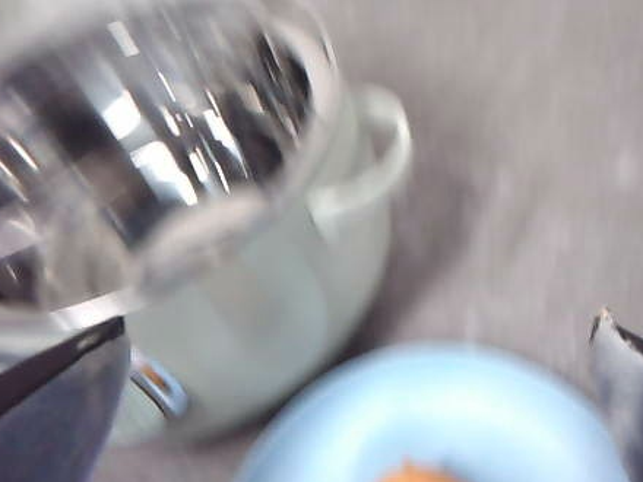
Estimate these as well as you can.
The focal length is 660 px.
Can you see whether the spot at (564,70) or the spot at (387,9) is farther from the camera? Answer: My answer is the spot at (387,9).
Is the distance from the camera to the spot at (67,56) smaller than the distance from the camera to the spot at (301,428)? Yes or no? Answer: no
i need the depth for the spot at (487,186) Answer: I'd say 0.431 m.
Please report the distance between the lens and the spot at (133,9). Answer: About 0.384 m from the camera.
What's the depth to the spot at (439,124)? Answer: 0.479 m, roughly.
